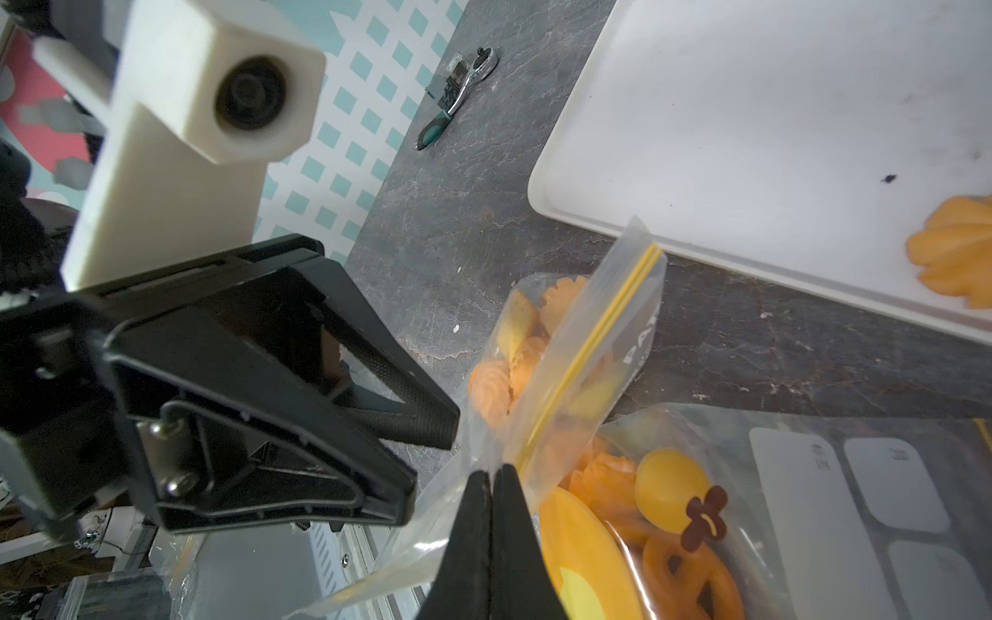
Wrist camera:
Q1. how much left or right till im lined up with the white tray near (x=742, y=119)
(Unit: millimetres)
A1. Right: 148 mm.

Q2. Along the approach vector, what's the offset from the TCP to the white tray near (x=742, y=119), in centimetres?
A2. 16.5 cm.

